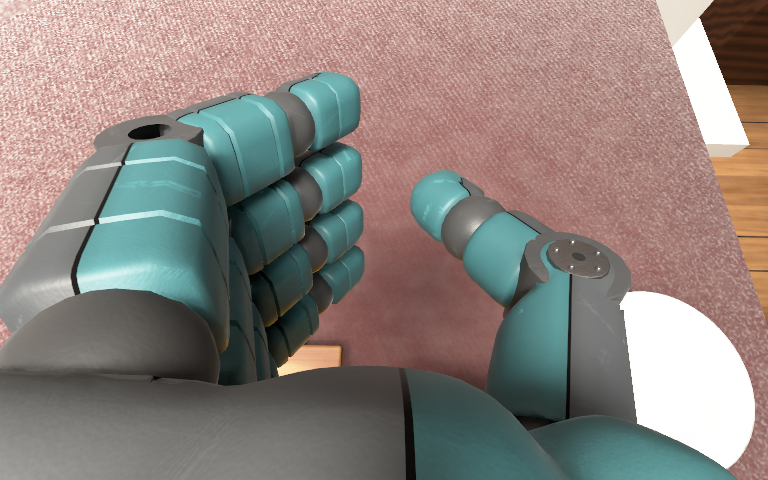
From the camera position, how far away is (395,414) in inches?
1.21

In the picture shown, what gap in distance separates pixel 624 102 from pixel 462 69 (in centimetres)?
28.4

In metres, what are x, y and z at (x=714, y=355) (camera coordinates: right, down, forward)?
(0.424, 0.148, 0.468)

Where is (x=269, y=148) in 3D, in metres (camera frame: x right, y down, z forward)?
(-0.034, -0.027, 0.109)

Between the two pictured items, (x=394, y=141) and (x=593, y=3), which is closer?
(x=394, y=141)

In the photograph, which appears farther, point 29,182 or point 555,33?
point 555,33

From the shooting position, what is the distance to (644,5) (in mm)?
714

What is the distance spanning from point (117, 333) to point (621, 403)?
9.5 cm

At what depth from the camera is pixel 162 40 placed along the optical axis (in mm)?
679

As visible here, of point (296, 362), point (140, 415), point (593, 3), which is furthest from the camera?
point (593, 3)

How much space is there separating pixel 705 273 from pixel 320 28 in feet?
2.468

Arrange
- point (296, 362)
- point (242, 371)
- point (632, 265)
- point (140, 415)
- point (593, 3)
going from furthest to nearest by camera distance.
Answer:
1. point (593, 3)
2. point (632, 265)
3. point (296, 362)
4. point (242, 371)
5. point (140, 415)

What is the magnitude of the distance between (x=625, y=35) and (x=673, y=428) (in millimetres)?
667

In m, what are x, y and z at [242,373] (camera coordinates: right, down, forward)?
(-0.030, 0.028, 0.077)

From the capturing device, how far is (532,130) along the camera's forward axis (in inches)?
23.98

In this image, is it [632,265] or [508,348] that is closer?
[508,348]

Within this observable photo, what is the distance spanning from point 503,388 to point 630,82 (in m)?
0.760

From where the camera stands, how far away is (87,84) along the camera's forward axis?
0.641m

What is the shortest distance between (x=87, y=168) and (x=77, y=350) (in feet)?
0.157

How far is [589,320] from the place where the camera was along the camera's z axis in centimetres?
9.5

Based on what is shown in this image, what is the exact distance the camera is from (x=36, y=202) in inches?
22.03

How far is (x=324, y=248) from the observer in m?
0.159

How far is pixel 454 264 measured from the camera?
1.726 ft
